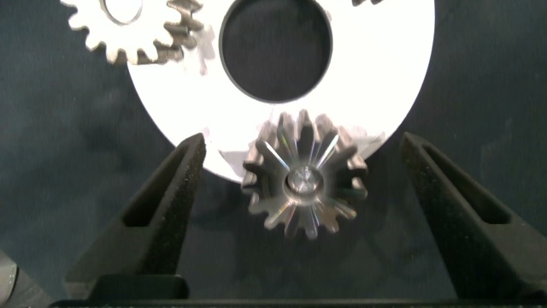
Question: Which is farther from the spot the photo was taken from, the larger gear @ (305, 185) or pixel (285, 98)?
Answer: pixel (285, 98)

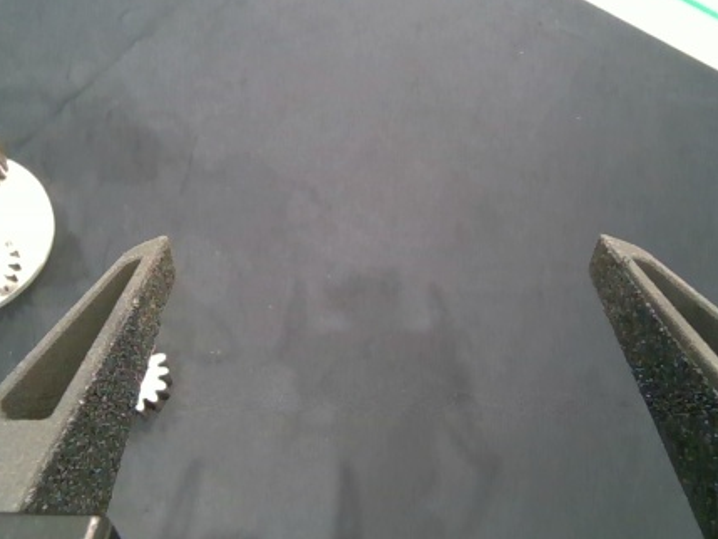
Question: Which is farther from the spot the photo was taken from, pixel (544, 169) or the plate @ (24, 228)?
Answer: pixel (544, 169)

